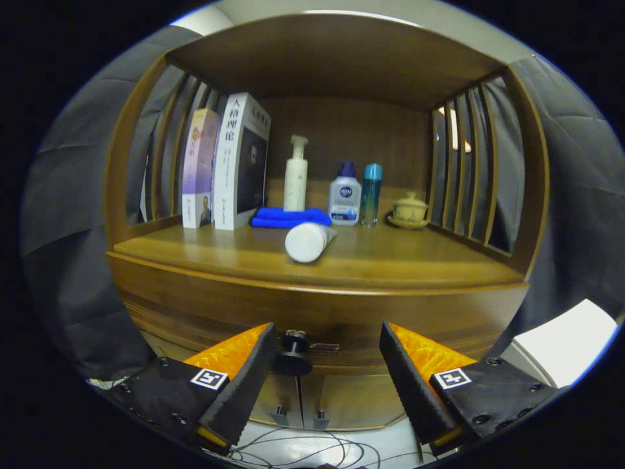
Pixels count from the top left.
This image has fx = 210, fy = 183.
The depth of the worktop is 21.6 centimeters.
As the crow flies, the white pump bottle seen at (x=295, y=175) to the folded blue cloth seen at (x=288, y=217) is 9.9 centimeters.
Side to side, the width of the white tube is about 3.6 centimeters.
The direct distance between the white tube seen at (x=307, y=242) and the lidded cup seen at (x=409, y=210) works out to 27.0 centimeters.
